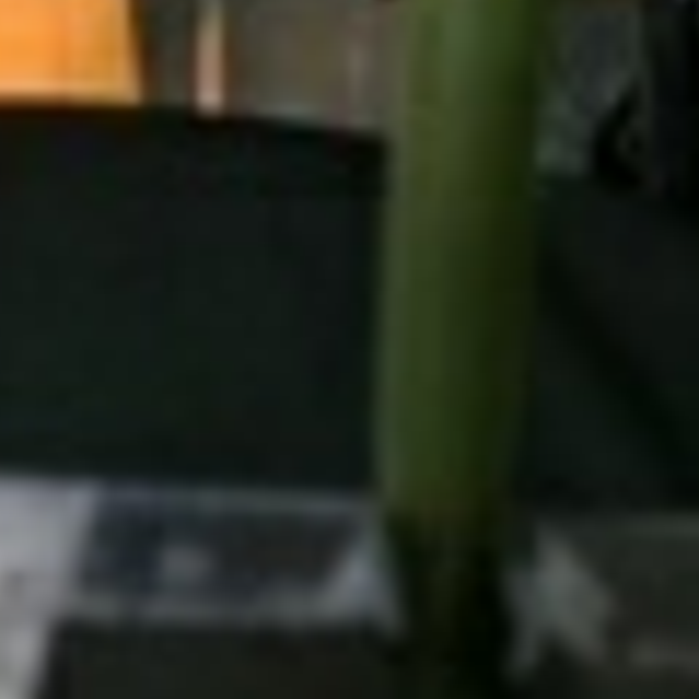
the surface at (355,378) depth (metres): 1.04
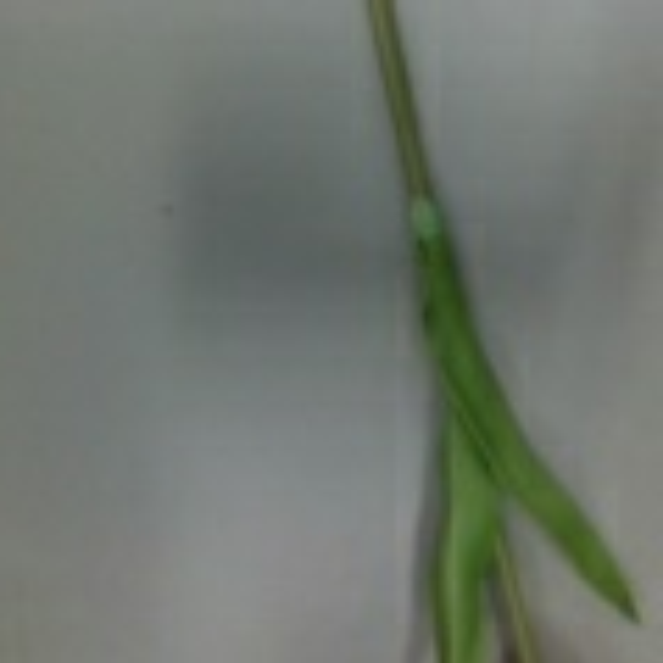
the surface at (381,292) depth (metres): 0.20
